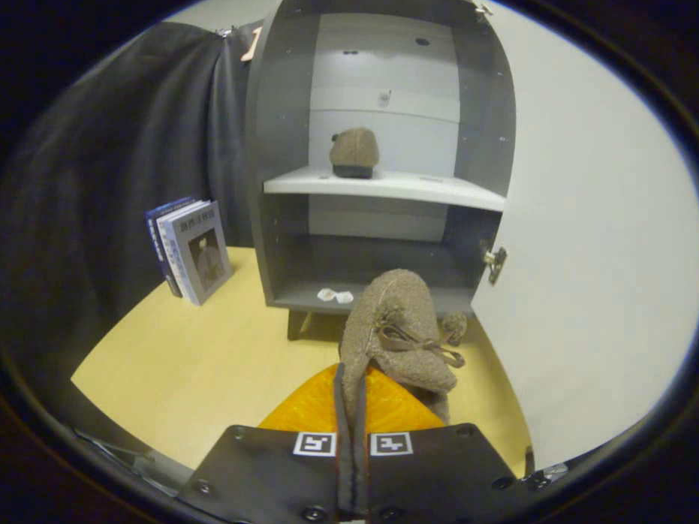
### From where this photo was taken, how far away is pixel (251, 167)? Give it in mm. Tell me briefly.
It's 265 millimeters away.

### How far is the yellow table at pixel (204, 360) from the grey shoe cabinet at pixel (277, 143)? Give it in mm. Tell me briefly.
Estimated: 446 millimeters.

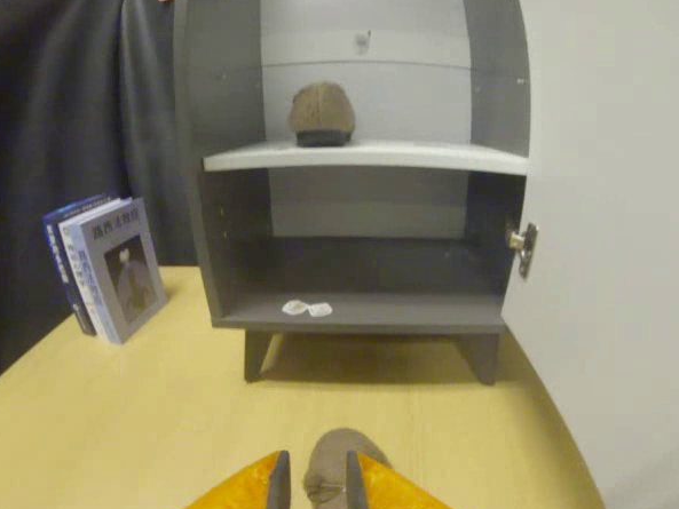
### From where this photo was taken, how far away is the grey shoe cabinet at pixel (230, 55)? Give it in mm. Tell me briefly.
It's 405 millimeters away.

### How far is pixel (620, 451) from the grey shoe cabinet at pixel (230, 55)? Give it in mm. Tell me briefly.
Estimated: 596 millimeters.

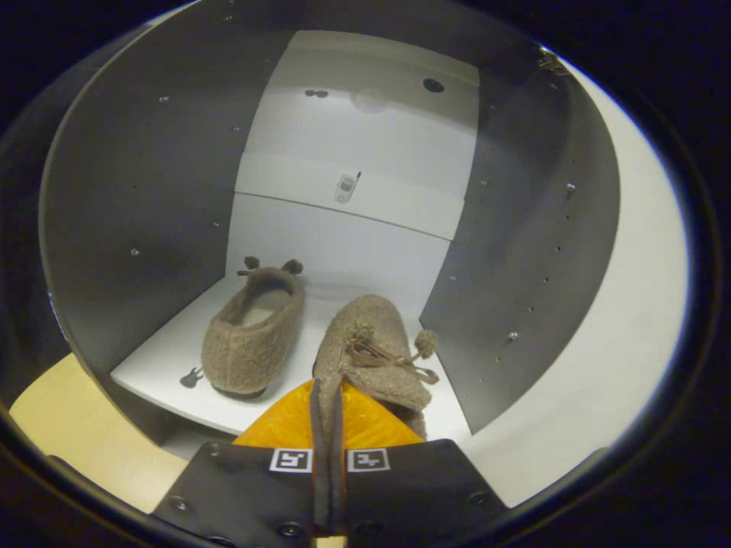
### From where this photo was taken, how far away is pixel (134, 178)? Give it in mm. Tell me briefly.
It's 117 millimeters away.

### How far is the shoe cabinet at pixel (362, 144) from pixel (519, 187)? Give it in mm. Tell me briefly.
Estimated: 224 millimeters.

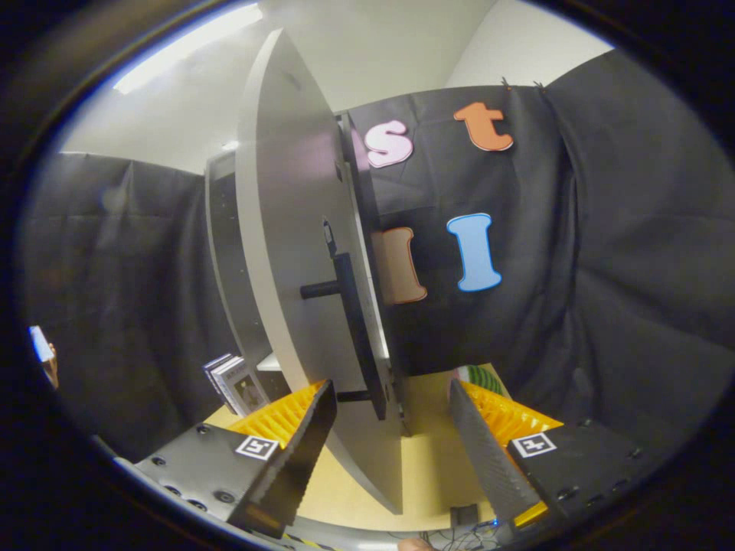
### From where this photo was taken, how far away is pixel (494, 340)? Give it in mm. Tell me briefly.
It's 846 millimeters away.

### How far is pixel (509, 212) from pixel (416, 343)? Give it in mm. Tell me briefly.
Estimated: 686 millimeters.

